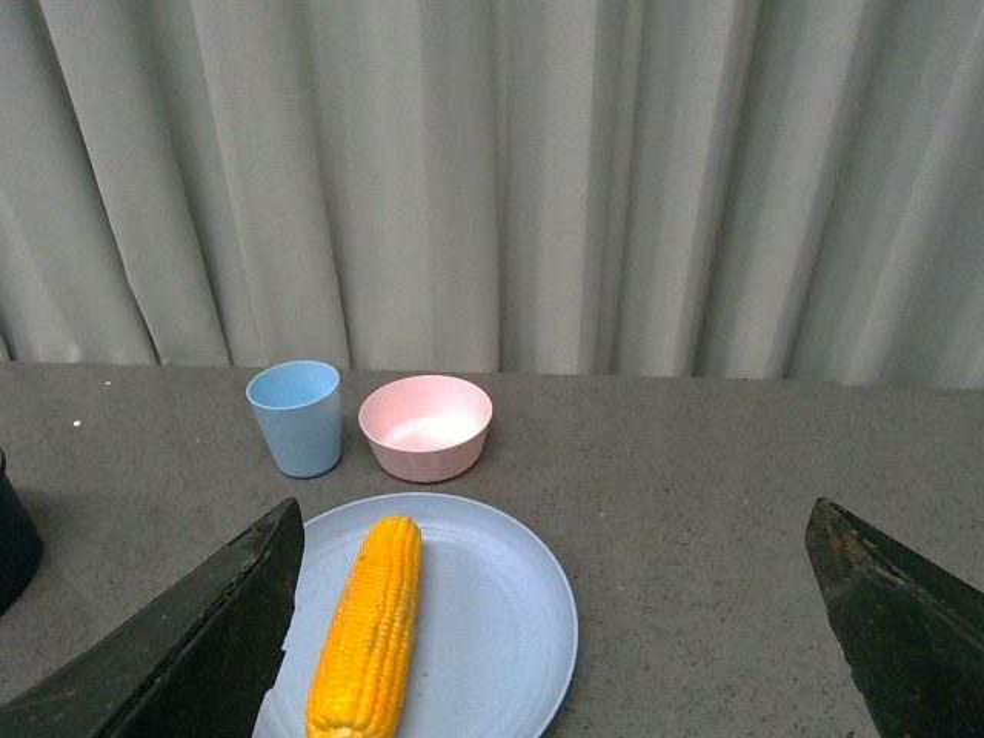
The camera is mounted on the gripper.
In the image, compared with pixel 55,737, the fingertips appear higher.
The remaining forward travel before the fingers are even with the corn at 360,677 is 0.123 m.
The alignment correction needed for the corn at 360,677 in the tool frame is 0.078 m to the left and 0.230 m down.
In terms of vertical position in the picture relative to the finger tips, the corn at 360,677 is further down.
